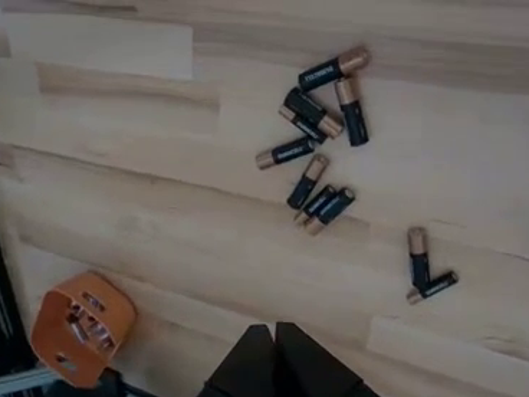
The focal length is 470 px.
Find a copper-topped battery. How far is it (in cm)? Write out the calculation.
Position in the image: (344, 65)
Opposite edges: (299, 86), (368, 53)
Size in pixels = √((368 - 299)² + (86 - 53)²) = 76 px
True size ≈ 5.0 cm
Depth = focal length · true size / size in pixels = 470 · 5.0 / 76 = 30.9 cm
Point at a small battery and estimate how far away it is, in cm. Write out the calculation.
Position in the image: (318, 164)
Opposite edges: (291, 207), (323, 156)
Size in pixels = √((323 - 291)² + (207 - 156)²) = 60 px
True size ≈ 5.0 cm
Depth = focal length · true size / size in pixels = 470 · 5.0 / 60 = 39.2 cm
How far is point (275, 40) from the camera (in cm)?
34.3
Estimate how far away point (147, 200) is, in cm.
47.9
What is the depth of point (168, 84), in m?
0.401
